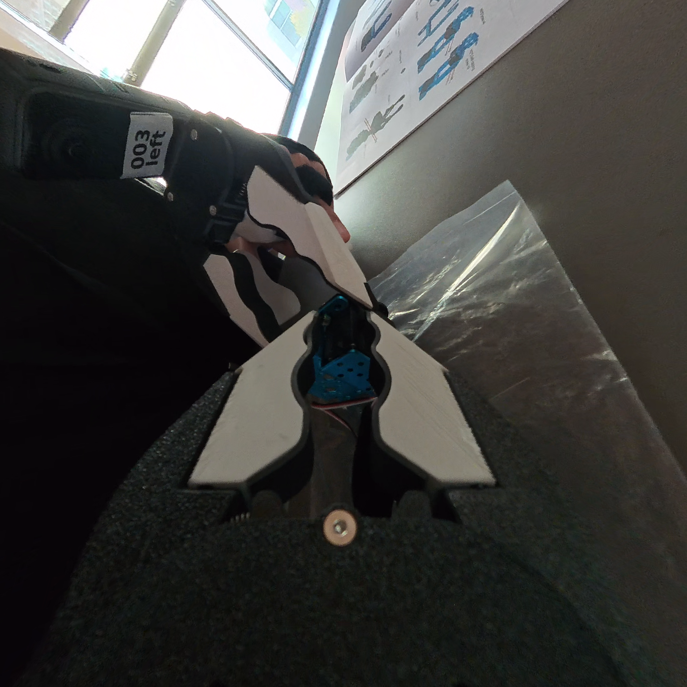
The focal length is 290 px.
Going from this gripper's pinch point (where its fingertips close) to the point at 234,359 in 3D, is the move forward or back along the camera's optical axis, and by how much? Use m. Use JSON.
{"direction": "forward", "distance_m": 0.166}

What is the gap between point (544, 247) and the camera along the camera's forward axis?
0.450 ft

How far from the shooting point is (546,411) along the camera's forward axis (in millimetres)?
116

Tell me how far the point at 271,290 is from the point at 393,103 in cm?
23.7

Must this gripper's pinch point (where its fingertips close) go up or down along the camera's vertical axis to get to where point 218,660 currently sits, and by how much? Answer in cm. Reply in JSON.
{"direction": "down", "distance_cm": 5.7}

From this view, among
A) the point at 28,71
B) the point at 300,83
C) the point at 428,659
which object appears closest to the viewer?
the point at 428,659

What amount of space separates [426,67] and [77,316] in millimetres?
376

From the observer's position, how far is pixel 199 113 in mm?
171

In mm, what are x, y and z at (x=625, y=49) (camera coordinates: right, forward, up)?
(137, 139, 142)

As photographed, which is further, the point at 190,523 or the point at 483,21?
the point at 483,21

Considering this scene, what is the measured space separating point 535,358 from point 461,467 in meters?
0.085

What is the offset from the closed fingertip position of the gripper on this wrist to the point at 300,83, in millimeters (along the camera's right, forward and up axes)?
(-354, 2242, 2141)

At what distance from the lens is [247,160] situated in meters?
0.162

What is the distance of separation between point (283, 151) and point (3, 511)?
276 mm

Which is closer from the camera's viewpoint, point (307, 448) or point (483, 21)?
point (307, 448)

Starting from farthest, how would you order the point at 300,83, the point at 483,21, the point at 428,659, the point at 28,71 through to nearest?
the point at 300,83 → the point at 483,21 → the point at 28,71 → the point at 428,659

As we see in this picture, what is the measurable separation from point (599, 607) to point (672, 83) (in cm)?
19.4

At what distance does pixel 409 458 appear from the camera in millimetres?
68

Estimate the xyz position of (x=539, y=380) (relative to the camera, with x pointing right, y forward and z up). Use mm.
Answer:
(82, 122, -16)

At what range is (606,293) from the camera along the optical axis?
11.4 cm

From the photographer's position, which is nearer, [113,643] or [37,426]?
[113,643]

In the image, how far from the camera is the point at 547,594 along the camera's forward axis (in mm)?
44

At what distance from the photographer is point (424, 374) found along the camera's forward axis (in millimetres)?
93

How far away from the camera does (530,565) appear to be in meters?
0.050

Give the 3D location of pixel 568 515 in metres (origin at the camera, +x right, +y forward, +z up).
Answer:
(0.044, 0.057, -0.034)

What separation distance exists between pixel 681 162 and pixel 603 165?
2.6 centimetres

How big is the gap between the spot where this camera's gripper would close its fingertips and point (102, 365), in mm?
221
